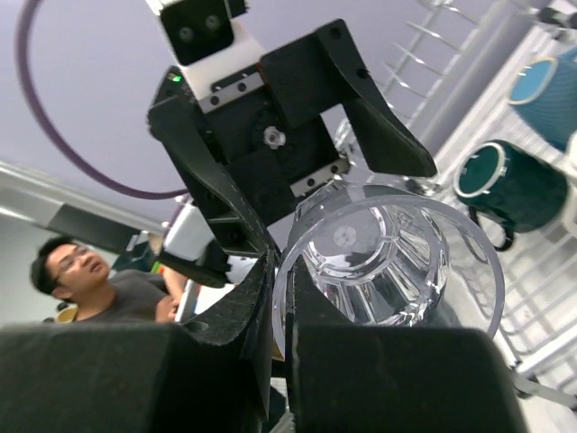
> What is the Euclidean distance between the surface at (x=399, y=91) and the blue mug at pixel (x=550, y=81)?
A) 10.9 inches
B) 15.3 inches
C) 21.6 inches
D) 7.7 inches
B
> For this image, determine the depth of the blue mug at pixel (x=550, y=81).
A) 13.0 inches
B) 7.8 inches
A
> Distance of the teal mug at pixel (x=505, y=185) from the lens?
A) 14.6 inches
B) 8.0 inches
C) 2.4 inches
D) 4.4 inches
A
